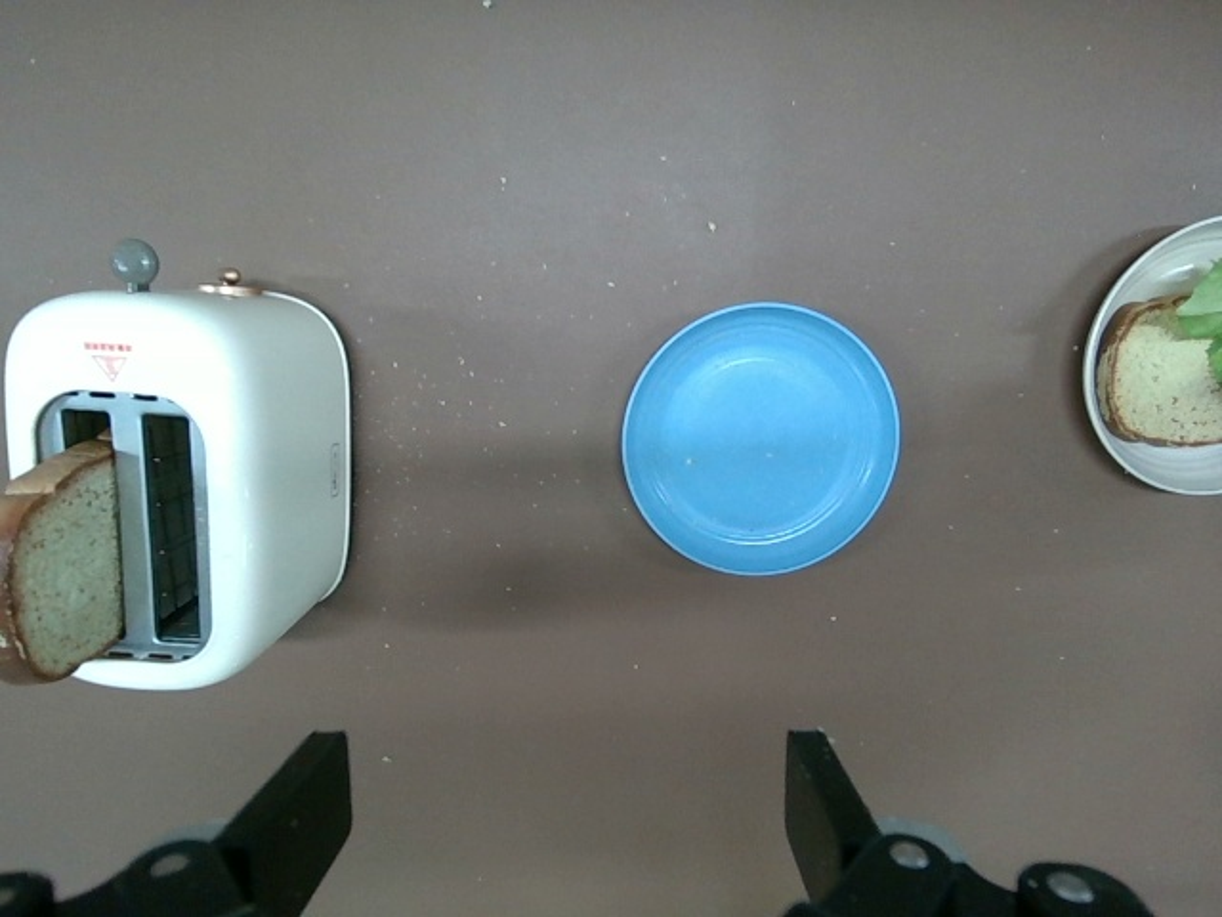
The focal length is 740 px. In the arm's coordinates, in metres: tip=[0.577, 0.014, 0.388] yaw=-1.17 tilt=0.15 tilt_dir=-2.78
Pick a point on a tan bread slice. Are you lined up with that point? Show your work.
Tan bread slice: pixel (62, 568)
Spot straight below the gripper: (605, 426)
Error right in the picture ≈ -0.262 m
Error up in the picture ≈ -0.028 m
Picture right, in the arm's axes = (cos(yaw), sin(yaw)) = (cos(-1.17), sin(-1.17)) = (0.390, -0.921)
Picture up, in the arm's axes = (-sin(yaw), cos(yaw)) = (0.921, 0.390)
Move = error right * picture right + error up * picture up = -0.262 * (0.390, -0.921) + (-0.028) * (0.921, 0.390) = (-0.128, 0.230) m
New position = tip + move = (0.577, 0.014) + (-0.128, 0.230) = (0.449, 0.244) m
Distance to move = sqrt((-0.128)^2 + 0.230^2) = 0.263 m
Lined up (within 0.02 m)? 0.263 >= 0.02, so no
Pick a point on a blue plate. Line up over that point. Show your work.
Blue plate: pixel (760, 421)
Spot straight below the gripper: (605, 426)
Error right in the picture ≈ 0.113 m
Error up in the picture ≈ 0.003 m
Picture right, in the arm's axes = (cos(yaw), sin(yaw)) = (cos(-1.17), sin(-1.17)) = (0.390, -0.921)
Picture up, in the arm's axes = (-sin(yaw), cos(yaw)) = (0.921, 0.390)
Move = error right * picture right + error up * picture up = 0.113 * (0.390, -0.921) + 0.003 * (0.921, 0.390) = (0.047, -0.103) m
New position = tip + move = (0.577, 0.014) + (0.047, -0.103) = (0.624, -0.089) m
Distance to move = sqrt(0.047^2 + (-0.103)^2) = 0.113 m
Already lined up (within 0.02 m)? 0.113 >= 0.02, so no
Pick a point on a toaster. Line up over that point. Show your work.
Toaster: pixel (214, 383)
Spot straight below the gripper: (605, 426)
Error right in the picture ≈ -0.199 m
Error up in the picture ≈ 0.056 m
Picture right, in the arm's axes = (cos(yaw), sin(yaw)) = (cos(-1.17), sin(-1.17)) = (0.390, -0.921)
Picture up, in the arm's axes = (-sin(yaw), cos(yaw)) = (0.921, 0.390)
Move = error right * picture right + error up * picture up = -0.199 * (0.390, -0.921) + 0.056 * (0.921, 0.390) = (-0.026, 0.205) m
New position = tip + move = (0.577, 0.014) + (-0.026, 0.205) = (0.551, 0.219) m
Distance to move = sqrt((-0.026)^2 + 0.205^2) = 0.207 m
Already lined up (within 0.02 m)? 0.207 >= 0.02, so no
